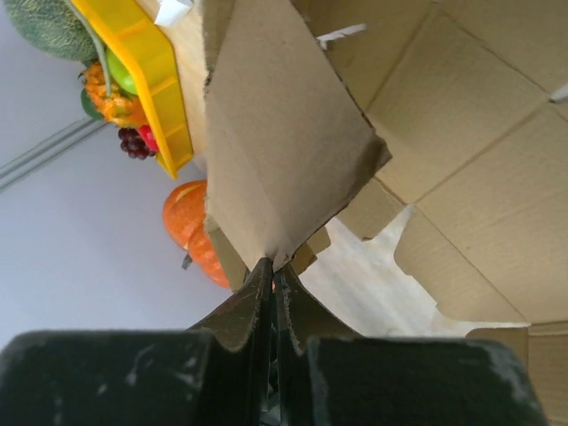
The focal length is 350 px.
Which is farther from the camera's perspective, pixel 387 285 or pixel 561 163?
pixel 387 285

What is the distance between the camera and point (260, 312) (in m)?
0.088

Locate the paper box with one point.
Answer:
(284, 151)

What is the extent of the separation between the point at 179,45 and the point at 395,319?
0.405 m

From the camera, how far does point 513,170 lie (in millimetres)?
163

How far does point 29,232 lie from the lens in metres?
0.716

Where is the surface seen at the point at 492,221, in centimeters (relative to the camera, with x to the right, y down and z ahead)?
(11.7, 0.3, 19.5)

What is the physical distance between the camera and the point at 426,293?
31.0 centimetres

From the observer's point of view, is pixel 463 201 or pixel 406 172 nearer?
pixel 463 201

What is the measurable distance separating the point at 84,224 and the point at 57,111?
0.776 feet

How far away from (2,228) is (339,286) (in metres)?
0.694

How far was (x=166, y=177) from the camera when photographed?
0.794 meters

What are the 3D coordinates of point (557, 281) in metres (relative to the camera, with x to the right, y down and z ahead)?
(0.148, 0.036, 0.186)

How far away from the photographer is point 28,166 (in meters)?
0.726

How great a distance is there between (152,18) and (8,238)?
58.1 cm

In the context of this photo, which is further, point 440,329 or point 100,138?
point 100,138

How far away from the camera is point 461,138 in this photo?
0.175 meters

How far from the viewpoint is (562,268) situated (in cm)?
17.8
